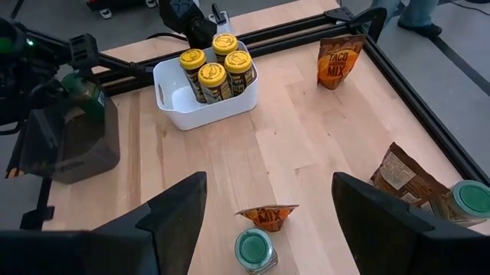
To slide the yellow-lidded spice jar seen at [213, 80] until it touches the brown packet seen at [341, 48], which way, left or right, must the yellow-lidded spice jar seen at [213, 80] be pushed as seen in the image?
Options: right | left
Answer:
right
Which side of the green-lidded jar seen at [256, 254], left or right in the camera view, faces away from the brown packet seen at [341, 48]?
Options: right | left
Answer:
left
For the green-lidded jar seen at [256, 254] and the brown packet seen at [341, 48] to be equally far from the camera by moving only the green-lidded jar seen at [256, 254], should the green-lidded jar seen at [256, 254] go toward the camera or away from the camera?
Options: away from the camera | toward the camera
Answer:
away from the camera
